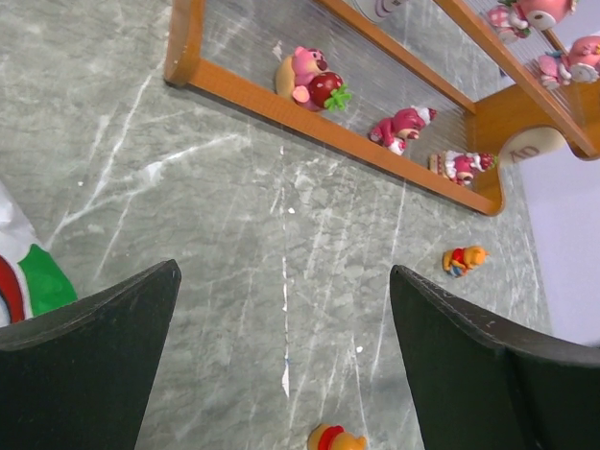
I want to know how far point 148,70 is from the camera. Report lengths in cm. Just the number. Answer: 27.4
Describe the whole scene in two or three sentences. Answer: A wooden-framed shelf holding several small pink toy figures stands on a grey, marble-patterned surface. Two small red and yellow figures sit on the surface outside the shelf, and part of a white, green and red item shows at the left edge. Two dark gripper fingers reach in from the bottom corners.
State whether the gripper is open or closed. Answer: It is open.
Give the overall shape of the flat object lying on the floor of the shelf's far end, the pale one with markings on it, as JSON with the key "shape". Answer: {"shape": "round"}
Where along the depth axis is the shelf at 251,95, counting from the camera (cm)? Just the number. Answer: 29.9
